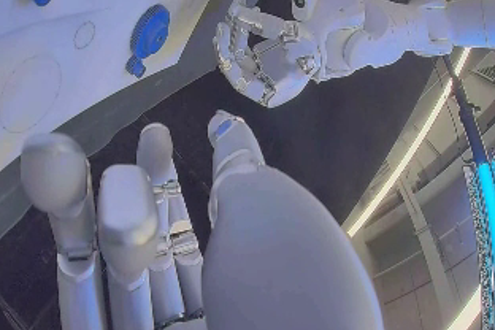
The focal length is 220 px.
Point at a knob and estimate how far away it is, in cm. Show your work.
Location: (148, 30)
Opposite edges: (138, 58), (163, 7)
Apparent size = sqrt((163 - 138)^2 + (58 - 7)^2) = 57 px
Physical size: about 6.0 cm
Distance = focal length * physical size / apparent size = 220 * 6.0 / 57 = 23.2 cm
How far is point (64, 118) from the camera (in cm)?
19.7
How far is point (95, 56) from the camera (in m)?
0.186
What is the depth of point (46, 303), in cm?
55.2
